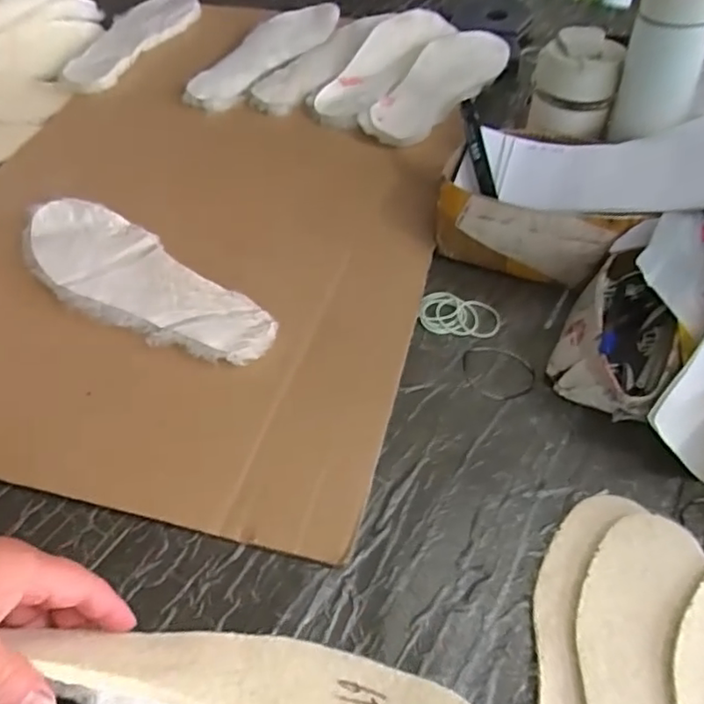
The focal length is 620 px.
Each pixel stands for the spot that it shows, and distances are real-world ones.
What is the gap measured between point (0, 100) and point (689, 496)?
91.7cm

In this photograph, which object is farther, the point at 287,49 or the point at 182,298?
the point at 287,49

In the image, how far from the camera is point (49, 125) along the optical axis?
0.757 meters

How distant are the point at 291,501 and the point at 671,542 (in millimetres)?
261

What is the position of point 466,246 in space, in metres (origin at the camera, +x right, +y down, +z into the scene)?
(0.112, -0.104, 0.604)

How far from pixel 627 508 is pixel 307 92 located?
0.602 m

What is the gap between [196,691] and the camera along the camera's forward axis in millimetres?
301

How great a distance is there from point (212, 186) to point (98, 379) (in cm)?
40.4

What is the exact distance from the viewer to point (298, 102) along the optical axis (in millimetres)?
766

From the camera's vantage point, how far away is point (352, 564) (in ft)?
1.390

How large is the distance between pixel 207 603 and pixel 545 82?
557 mm

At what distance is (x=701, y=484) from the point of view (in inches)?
17.86

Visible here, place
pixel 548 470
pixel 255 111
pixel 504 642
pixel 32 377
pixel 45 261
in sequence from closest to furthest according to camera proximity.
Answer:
pixel 504 642 < pixel 548 470 < pixel 32 377 < pixel 45 261 < pixel 255 111

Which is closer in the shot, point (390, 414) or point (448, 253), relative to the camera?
point (390, 414)

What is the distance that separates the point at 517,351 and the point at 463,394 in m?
0.073

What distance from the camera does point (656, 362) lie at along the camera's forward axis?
470mm

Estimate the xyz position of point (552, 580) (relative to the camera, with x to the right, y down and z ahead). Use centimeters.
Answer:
(13.2, 15.1, 40.6)

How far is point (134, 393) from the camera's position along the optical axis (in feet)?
1.660

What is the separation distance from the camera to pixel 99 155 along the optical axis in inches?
31.15

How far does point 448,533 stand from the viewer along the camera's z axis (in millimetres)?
437

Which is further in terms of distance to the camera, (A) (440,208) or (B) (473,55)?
(B) (473,55)

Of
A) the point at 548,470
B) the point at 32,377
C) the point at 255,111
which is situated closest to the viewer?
the point at 548,470

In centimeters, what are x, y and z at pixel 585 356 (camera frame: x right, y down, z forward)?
(18.4, 0.4, 48.6)
